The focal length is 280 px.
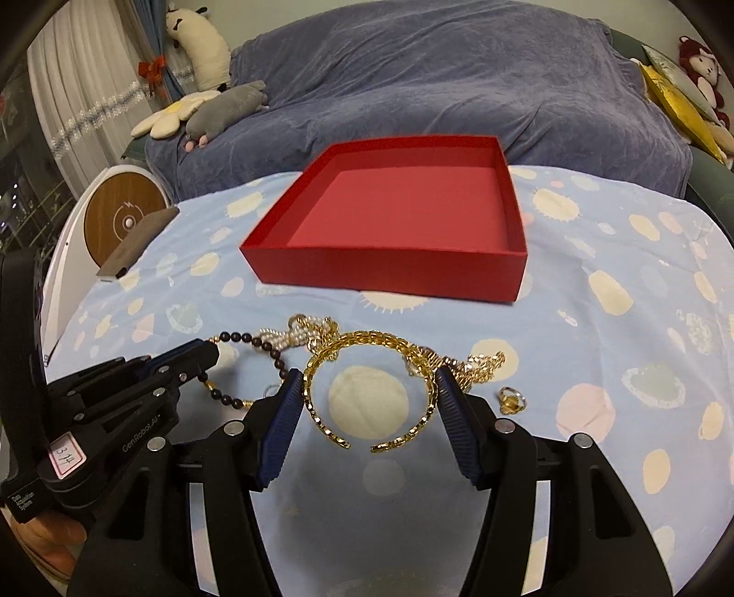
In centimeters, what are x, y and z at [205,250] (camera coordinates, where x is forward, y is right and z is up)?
(34.6, -22.6, 6.7)

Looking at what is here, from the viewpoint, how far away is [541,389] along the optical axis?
15.4 cm

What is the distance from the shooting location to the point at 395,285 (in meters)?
0.22

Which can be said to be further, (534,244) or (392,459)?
(534,244)

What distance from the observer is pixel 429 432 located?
155mm

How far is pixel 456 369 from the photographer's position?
0.17 meters

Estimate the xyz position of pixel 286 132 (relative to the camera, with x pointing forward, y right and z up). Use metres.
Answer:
(0.795, -0.267, 0.549)

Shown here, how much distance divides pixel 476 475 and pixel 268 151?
101.9 centimetres

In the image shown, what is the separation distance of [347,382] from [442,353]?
0.07 metres

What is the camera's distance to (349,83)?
0.92 metres

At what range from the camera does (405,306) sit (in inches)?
8.65

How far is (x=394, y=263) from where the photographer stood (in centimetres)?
20.3

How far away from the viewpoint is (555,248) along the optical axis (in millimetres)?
224

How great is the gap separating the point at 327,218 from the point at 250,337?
0.573 ft

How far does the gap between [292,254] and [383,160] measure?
236 millimetres

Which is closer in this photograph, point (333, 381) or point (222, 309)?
point (333, 381)

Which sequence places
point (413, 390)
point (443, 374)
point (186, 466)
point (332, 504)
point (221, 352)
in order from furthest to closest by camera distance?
1. point (221, 352)
2. point (413, 390)
3. point (332, 504)
4. point (443, 374)
5. point (186, 466)

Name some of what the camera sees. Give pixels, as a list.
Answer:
- gold watch chain [477, 364]
- gold cuff bangle [371, 385]
